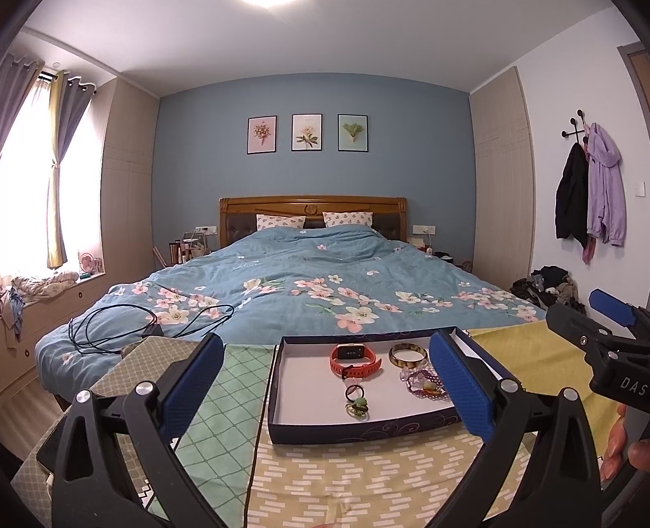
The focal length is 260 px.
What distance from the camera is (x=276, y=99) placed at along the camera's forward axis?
85.60 inches

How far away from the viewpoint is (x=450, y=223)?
7.994ft

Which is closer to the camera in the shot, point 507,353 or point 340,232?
point 507,353

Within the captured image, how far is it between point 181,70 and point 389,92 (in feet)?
7.065

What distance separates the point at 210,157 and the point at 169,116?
842mm

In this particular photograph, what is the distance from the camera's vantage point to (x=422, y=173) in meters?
2.335

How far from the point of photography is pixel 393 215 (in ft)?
7.556

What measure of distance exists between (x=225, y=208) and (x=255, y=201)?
0.319 m

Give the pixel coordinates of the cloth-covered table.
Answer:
[332,482]

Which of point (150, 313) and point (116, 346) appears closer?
point (116, 346)

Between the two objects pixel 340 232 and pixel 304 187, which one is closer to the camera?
pixel 340 232

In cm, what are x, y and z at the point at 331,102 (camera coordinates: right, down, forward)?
(6.3, -162.1, 219.0)

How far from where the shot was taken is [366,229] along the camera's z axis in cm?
207.9

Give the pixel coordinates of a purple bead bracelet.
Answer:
(422, 381)

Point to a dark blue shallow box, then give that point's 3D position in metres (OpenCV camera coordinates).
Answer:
(281, 428), at (-0.040, 0.153, 0.199)

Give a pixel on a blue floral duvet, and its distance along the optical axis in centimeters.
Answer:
[306,284], 87.7 centimeters

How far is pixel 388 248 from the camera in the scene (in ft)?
6.231

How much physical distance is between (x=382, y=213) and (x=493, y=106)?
5.481ft

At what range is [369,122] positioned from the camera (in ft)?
7.331

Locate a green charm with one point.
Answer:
[357, 401]

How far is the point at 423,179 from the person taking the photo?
2348 millimetres

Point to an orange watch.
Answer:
[355,359]

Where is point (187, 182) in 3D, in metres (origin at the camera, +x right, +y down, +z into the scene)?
(-1.459, -0.863, 2.321)
